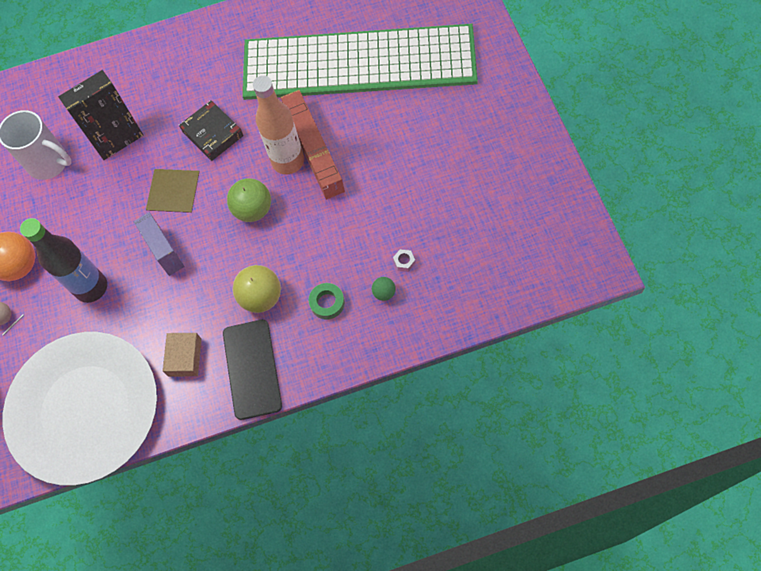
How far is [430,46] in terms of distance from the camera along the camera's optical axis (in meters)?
1.60

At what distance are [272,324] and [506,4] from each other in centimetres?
180.1

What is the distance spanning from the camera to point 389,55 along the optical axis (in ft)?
5.23

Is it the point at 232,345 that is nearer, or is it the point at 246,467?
the point at 232,345

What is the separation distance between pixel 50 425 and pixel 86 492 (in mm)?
1009

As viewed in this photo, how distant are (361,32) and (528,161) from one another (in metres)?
0.41

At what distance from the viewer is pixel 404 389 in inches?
92.27

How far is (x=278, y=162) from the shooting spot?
1492mm

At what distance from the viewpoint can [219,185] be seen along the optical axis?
1.53 m

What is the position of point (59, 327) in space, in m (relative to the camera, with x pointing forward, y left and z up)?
(1.450, 0.542, -0.070)

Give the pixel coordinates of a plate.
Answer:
(79, 408)

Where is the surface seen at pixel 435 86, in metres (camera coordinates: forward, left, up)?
(1.575, -0.101, 0.365)

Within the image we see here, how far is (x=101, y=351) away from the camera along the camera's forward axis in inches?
55.66

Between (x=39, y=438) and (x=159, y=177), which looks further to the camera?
(x=159, y=177)

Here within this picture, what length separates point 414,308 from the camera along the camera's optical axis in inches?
55.80

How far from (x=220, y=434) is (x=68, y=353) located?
0.963 ft

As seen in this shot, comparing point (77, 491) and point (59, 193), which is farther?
point (77, 491)

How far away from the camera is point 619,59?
2699mm
